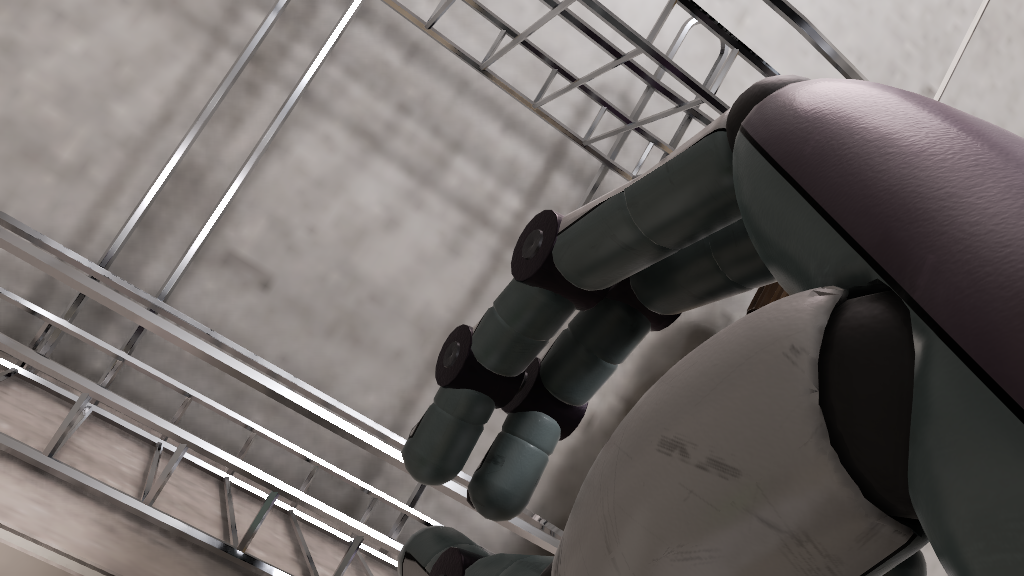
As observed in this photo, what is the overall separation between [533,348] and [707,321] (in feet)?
1.018

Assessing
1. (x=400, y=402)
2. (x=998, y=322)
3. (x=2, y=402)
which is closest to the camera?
(x=998, y=322)

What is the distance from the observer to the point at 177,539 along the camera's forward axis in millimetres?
240

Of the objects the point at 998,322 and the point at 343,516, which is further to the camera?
the point at 343,516

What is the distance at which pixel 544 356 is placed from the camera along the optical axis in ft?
0.639

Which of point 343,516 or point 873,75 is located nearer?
point 343,516

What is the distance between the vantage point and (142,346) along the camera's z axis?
1.221 feet

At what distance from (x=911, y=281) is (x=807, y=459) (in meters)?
0.019

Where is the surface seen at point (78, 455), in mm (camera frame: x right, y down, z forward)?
(-133, 51, 266)

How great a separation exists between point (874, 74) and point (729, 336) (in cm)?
47.6

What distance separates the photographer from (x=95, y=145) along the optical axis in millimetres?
365

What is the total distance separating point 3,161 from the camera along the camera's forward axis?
354mm

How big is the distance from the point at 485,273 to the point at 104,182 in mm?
174

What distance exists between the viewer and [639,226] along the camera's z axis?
0.147 meters

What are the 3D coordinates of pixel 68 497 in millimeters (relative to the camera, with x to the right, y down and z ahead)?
(-114, 54, 223)

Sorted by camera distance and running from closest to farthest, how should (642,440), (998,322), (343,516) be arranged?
(998,322) < (642,440) < (343,516)

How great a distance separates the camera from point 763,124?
0.115 meters

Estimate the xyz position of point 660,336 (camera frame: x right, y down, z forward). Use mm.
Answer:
(79, 26, 460)

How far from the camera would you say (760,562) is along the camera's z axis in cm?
8.5

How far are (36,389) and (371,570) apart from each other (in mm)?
144

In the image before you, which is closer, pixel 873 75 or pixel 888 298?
pixel 888 298

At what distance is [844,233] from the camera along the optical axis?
0.297ft

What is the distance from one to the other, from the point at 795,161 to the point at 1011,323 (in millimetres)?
40
